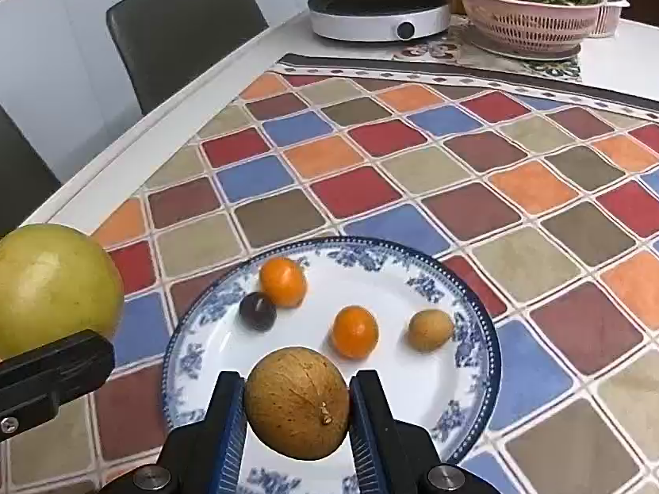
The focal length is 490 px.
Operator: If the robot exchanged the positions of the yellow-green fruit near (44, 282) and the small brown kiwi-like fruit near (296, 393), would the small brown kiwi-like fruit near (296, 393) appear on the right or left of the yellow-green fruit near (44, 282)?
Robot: left
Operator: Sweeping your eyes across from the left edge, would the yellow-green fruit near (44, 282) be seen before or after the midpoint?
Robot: before
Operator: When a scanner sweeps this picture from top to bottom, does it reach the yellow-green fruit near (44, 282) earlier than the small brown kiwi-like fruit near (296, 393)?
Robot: yes
